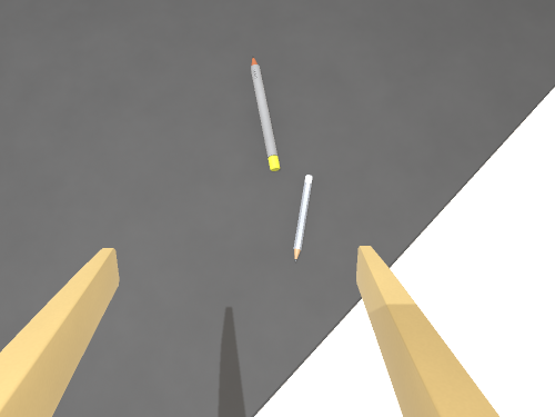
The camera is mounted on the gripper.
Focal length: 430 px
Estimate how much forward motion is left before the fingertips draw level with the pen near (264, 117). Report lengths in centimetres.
29.1 centimetres
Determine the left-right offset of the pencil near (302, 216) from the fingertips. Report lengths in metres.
0.049 metres to the right
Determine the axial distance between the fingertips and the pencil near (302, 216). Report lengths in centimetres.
22.3 centimetres
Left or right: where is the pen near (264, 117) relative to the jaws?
right
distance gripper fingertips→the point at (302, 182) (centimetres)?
26.5 centimetres
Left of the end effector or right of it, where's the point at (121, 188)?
left
